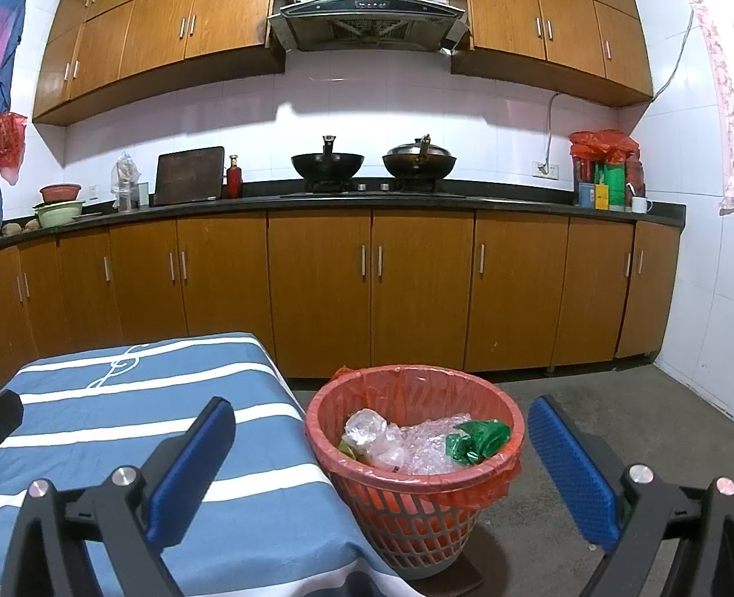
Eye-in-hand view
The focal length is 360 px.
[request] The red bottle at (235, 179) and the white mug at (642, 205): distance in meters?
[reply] 2.06 m
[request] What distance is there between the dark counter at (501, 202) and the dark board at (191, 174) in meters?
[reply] 1.52 m
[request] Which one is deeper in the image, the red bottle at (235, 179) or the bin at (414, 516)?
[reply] the red bottle
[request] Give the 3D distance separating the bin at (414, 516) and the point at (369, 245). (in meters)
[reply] 1.02 m
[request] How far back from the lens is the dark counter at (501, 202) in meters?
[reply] 1.21 m
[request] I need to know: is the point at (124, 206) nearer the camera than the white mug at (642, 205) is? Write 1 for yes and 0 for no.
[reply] 0
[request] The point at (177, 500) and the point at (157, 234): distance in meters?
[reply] 1.43 m
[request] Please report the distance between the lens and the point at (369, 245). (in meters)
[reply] 1.26 m
